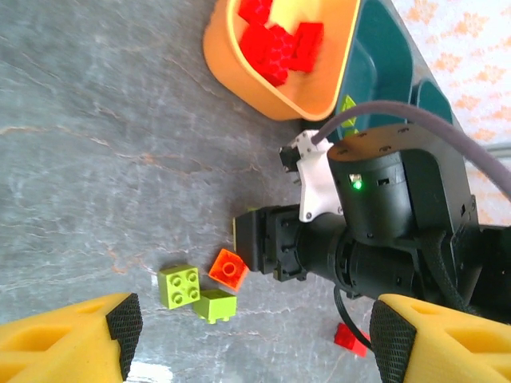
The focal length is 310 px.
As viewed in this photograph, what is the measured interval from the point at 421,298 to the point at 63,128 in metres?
0.279

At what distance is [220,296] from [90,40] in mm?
255

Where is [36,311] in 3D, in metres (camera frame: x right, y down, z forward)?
(-0.161, 0.089, 0.233)

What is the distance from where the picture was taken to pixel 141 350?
0.925 ft

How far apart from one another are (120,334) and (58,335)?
1.6 centimetres

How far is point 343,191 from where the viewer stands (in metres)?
0.190

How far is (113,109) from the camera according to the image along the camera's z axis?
0.883 ft

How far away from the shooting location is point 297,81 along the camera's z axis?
408mm

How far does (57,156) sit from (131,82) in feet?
0.299

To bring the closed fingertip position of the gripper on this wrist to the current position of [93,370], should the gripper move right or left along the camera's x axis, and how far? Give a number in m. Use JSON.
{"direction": "left", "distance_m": 0.036}

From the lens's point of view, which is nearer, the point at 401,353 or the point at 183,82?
the point at 401,353

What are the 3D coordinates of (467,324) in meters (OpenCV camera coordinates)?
(0.049, 0.030, 0.071)

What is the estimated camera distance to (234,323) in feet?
1.141

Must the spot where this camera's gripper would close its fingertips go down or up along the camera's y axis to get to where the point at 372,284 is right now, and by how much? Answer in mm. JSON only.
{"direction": "down", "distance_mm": 27}

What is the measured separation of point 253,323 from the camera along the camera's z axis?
366 millimetres

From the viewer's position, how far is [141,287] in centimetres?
28.3

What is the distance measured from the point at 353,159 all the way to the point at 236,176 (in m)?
0.194

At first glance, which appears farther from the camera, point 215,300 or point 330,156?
point 215,300

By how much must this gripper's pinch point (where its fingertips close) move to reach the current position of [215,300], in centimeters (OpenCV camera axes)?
(-3.5, 6.7, 20.2)

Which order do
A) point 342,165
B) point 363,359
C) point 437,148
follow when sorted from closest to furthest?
point 437,148
point 342,165
point 363,359

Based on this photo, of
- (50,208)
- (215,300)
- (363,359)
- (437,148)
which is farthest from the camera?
(363,359)

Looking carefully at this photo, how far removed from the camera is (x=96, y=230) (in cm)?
25.9

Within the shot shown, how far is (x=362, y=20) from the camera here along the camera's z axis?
46.2 cm

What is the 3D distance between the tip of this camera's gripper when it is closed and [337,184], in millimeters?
120

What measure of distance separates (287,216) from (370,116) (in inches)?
13.19

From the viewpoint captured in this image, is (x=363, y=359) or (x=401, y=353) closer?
(x=401, y=353)

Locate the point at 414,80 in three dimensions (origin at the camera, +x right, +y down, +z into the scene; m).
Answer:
(0.343, -0.236, 0.655)
